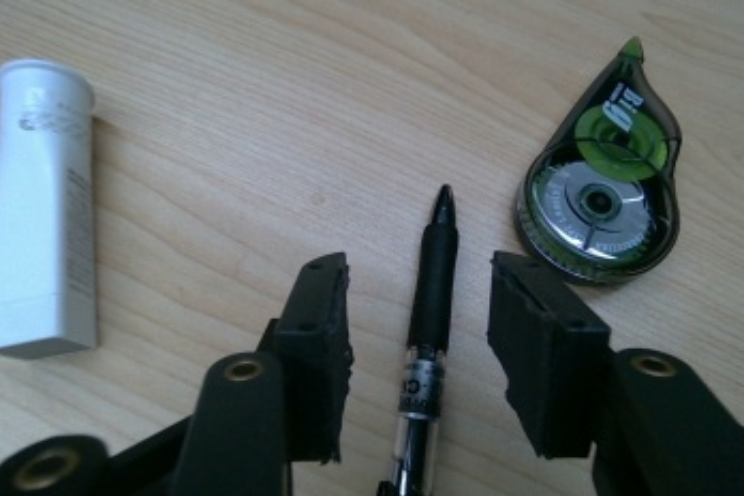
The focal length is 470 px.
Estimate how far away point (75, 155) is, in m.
0.14
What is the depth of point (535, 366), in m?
0.08
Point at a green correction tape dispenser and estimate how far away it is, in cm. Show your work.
Position in the image: (595, 206)
Opposite edges: (560, 129), (678, 213)
Size in pixels = √((678 − 560)² + (213 − 129)²) = 145 px
Real size ≈ 4.5 cm
Depth = focal length × real size / size in pixels = 470 × 4.5 / 145 = 14.6 cm
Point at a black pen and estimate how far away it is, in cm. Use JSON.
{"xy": [405, 492], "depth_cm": 11.6}
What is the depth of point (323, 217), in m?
0.15
